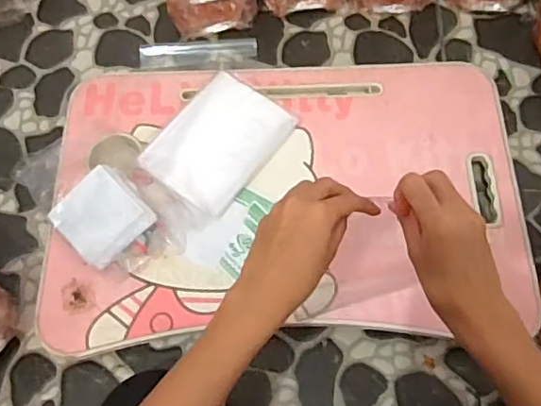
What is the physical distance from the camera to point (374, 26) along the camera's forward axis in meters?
0.843

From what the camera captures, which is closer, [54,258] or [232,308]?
[232,308]

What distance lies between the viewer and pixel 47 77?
2.732 feet

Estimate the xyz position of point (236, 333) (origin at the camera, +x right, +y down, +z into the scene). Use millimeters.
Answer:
(-24, 91, 385)

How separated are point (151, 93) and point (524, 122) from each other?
524 mm

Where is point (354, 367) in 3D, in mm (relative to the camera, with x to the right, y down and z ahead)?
(99, 195, 650)

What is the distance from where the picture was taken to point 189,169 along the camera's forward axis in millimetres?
693

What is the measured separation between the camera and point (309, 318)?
63.9 centimetres

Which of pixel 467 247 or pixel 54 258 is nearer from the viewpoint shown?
pixel 467 247

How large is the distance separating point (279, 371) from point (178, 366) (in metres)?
0.287

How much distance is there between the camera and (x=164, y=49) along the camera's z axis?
2.778 ft

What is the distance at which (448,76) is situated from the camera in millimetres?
747

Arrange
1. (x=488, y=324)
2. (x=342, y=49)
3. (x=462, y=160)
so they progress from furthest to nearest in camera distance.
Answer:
(x=342, y=49), (x=462, y=160), (x=488, y=324)

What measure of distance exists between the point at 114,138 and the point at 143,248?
0.168 metres

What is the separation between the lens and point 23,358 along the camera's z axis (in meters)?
0.667

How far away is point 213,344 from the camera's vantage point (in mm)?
383

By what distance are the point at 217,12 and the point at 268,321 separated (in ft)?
1.856

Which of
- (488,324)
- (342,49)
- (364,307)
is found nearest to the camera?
(488,324)

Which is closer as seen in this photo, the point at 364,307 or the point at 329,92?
the point at 364,307

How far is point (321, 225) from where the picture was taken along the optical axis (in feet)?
1.338

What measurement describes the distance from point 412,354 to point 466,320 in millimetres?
289

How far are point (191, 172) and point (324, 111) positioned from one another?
0.201 meters

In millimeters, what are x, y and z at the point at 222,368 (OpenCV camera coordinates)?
(-33, 114, 380)
